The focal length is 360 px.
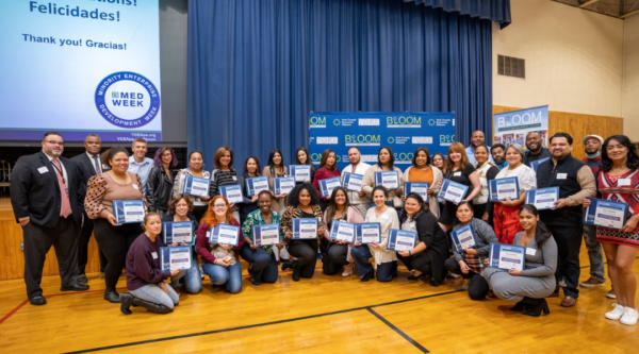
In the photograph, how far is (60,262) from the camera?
382 cm

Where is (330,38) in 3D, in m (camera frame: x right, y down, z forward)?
(0.22, -2.69, 6.92)

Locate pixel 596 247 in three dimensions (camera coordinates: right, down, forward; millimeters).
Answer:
(3028, 767, 3881)

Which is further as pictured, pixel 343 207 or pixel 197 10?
pixel 197 10

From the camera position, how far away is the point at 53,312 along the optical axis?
3.32 meters

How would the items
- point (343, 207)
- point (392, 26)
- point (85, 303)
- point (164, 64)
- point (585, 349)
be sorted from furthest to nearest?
point (392, 26) > point (164, 64) > point (343, 207) > point (85, 303) > point (585, 349)

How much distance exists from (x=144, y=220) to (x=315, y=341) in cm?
191

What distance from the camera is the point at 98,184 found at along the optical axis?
3332 millimetres

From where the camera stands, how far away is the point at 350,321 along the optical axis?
3.01 meters

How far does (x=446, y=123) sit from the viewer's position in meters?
6.59

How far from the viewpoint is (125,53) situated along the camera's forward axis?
5.45m

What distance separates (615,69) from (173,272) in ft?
41.7

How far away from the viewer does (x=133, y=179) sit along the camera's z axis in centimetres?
360

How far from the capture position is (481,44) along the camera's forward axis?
828 centimetres

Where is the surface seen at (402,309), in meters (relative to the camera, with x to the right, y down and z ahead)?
(0.76, 1.22, 3.26)

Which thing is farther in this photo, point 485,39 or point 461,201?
point 485,39

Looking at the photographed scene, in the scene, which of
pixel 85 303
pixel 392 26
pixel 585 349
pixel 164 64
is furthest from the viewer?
pixel 392 26

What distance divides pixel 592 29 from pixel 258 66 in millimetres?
9500

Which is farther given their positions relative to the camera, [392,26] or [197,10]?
[392,26]

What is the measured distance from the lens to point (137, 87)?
18.3 ft

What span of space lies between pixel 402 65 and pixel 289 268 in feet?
16.4

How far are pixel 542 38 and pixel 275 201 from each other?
8.56 metres

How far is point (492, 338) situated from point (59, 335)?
338cm
